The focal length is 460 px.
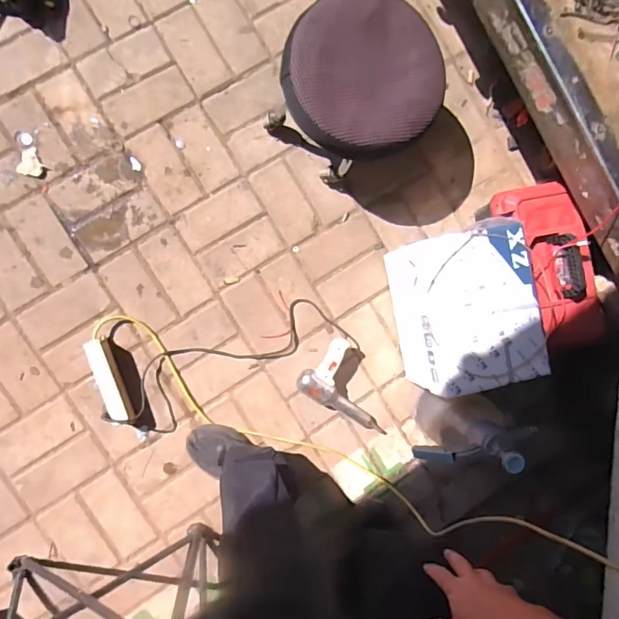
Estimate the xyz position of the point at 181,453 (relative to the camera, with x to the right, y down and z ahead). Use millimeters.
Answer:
(-290, 326, 1027)

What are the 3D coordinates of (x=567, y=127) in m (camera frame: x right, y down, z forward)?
(0.484, -0.342, 0.854)

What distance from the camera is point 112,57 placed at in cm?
99.3

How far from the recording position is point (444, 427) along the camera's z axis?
3.110ft

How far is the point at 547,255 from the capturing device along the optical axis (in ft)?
3.155

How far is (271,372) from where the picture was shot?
105.0 cm

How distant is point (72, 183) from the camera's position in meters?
0.986

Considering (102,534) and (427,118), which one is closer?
(427,118)

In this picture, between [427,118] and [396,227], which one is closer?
[427,118]

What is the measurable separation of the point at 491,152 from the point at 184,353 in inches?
34.59

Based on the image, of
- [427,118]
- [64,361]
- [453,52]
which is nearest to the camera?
[427,118]

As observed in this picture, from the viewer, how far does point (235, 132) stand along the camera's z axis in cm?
103.8

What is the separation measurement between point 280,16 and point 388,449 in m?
1.035

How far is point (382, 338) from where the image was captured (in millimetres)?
1090

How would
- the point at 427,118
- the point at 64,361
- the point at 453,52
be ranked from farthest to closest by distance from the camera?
1. the point at 453,52
2. the point at 64,361
3. the point at 427,118

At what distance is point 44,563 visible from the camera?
0.975m

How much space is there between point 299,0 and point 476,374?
900mm

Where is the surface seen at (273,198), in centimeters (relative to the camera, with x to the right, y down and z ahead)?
(-8.2, -25.6, 104.6)

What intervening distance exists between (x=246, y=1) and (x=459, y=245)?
72.7cm

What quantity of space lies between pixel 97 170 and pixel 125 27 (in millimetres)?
321

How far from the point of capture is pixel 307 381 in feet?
3.304

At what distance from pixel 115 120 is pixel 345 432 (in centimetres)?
87.2

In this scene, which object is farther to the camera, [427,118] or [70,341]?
[70,341]
